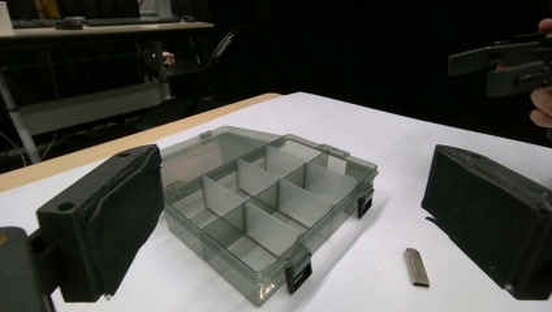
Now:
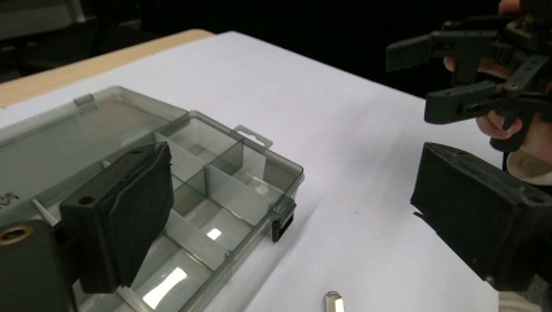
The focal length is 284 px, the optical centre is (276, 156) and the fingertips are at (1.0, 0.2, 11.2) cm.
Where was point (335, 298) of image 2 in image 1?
[413, 252]
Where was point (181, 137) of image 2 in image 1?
[278, 152]
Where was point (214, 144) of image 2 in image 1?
[304, 156]
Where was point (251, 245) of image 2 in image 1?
[343, 214]
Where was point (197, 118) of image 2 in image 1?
[291, 140]
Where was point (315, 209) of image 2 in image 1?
[387, 202]
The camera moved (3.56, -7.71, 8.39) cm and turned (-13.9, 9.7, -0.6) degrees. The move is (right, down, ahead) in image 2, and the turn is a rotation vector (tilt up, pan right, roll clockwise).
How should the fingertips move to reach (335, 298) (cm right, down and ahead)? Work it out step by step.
In image 1: (413, 252)
Lens distortion: small
Without the rotation = (413, 252) rotated by (13.9, -9.7, 0.6) degrees = (352, 177)
Parallax in y = 177 − 298 = -121 px
Pixels from centre = 177 − 156 = 21 px
Depth = (focal length × move down − pixels from centre × move ahead) ÷ parallax = (284 × (-7.71) − 21 × 8.39) ÷ (-121) = (-2189.64 − 176.19) ÷ (-121) = -2365.83 ÷ (-121) = 19.6 cm
Right of the camera = (x − centre x) × depth ÷ focal length = (335 − 276) × 19.6 ÷ 284 = 4.1 cm
Down from the camera = (y − centre y) × depth ÷ focal length = (298 − 156) × 19.6 ÷ 284 = 9.8 cm
From the fingertips = (right, down, depth) − fingertips = (4.1, 9.8, 19.6) − (1.0, 0.2, 11.2) = (3.1, 9.6, 8.4) cm
Is that point where the fingertips would close? no
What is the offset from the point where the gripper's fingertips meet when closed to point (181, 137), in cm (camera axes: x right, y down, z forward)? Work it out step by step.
In image 1: (278, 152)
Lens distortion: small
Without the rotation = (278, 152) rotated by (13.9, -9.7, 0.6) degrees = (229, 81)
Parallax in y = 81 − 137 = -56 px
Pixels from centre = 81 − 156 = -75 px
Depth = (focal length × move down − pixels from centre × move ahead) ÷ parallax = (284 × (-7.71) − (-75) × 8.39) ÷ (-56) = (-2189.64 − (-629.25)) ÷ (-56) = -1560.39 ÷ (-56) = 27.9 cm
Right of the camera = (x − centre x) × depth ÷ focal length = (181 − 276) × 27.9 ÷ 284 = -9.3 cm
Down from the camera = (y − centre y) × depth ÷ focal length = (137 − 156) × 27.9 ÷ 284 = -1.9 cm
From the fingertips = (right, down, depth) − fingertips = (-9.3, -1.9, 27.9) − (1.0, 0.2, 11.2) = (-10.3, -2.1, 16.7) cm
Is that point where the fingertips would close? no
